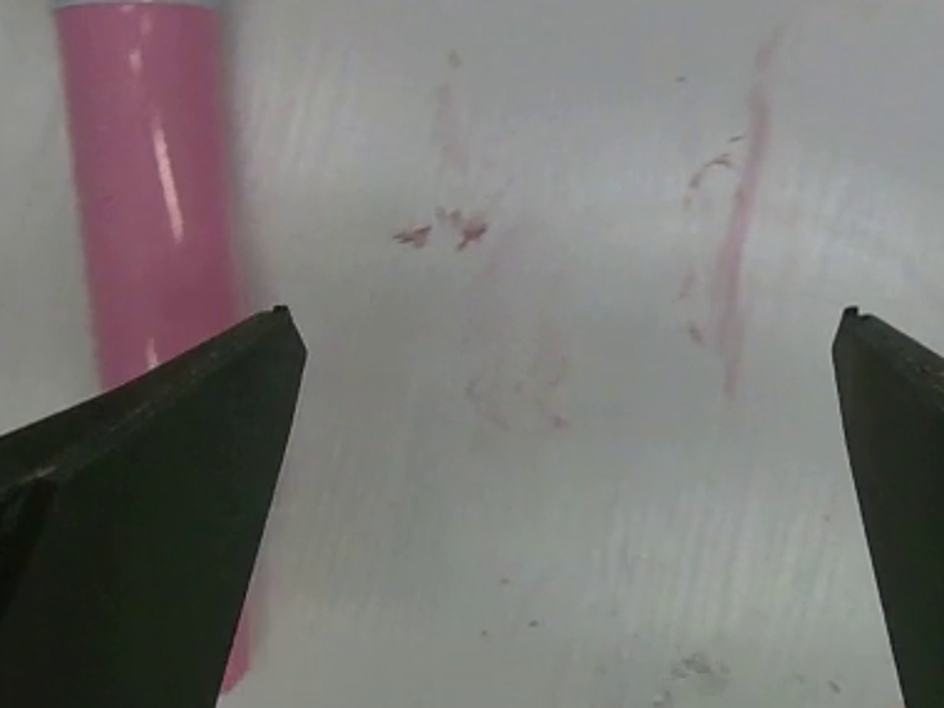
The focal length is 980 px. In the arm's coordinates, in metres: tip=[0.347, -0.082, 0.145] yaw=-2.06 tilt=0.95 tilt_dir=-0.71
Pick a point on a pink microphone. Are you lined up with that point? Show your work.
Pink microphone: at (132, 105)
Where the gripper would land, going straight down: (451, 300)
Error right in the image ≈ -0.077 m
Error up in the image ≈ 0.047 m
Image right, in the arm's axes = (cos(yaw), sin(yaw)) = (cos(-2.06), sin(-2.06)) = (-0.470, -0.883)
Image up, in the arm's axes = (-sin(yaw), cos(yaw)) = (0.883, -0.470)
Move = error right * image right + error up * image up = -0.077 * (-0.470, -0.883) + 0.047 * (0.883, -0.470) = (0.078, 0.046) m
Goal = tip + move = (0.347, -0.082) + (0.078, 0.046) = (0.425, -0.036) m
Distance to move = sqrt(0.078^2 + 0.046^2) = 0.091 m
Lined up (within 0.02 m)? 0.091 >= 0.02, so no
